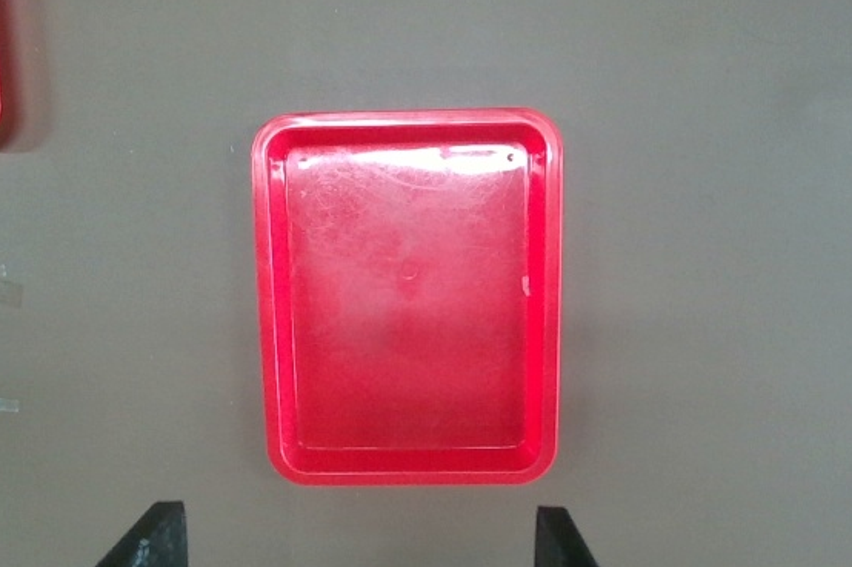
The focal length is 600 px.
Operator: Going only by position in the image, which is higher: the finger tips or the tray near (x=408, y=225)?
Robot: the tray near (x=408, y=225)
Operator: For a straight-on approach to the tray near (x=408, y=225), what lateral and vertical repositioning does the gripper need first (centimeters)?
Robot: right by 1.6 / up by 8.6
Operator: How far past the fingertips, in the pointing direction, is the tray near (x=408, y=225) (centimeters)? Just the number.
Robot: 38.9
